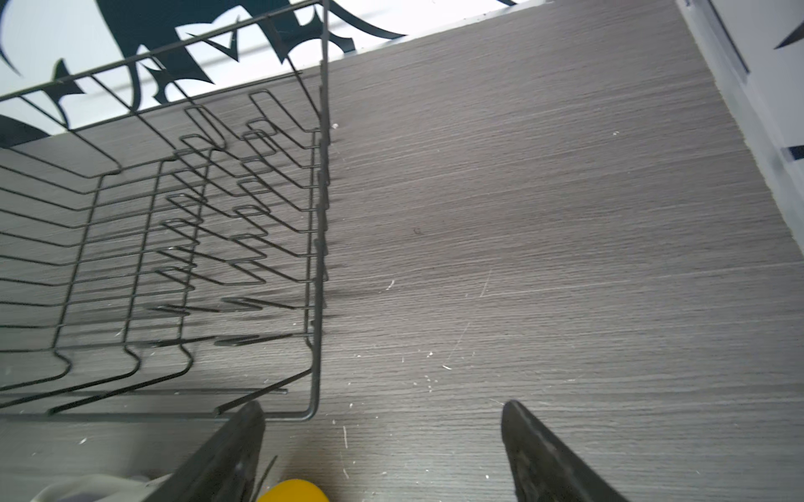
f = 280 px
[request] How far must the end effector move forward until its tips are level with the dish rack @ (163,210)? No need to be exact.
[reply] About 30 centimetres.
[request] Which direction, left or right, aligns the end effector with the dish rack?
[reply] Left.
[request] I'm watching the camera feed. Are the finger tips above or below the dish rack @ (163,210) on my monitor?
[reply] Below.
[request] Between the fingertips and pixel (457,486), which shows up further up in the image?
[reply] The fingertips.
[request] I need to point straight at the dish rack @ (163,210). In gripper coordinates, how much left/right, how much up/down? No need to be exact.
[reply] Left by 31 centimetres, down by 4 centimetres.
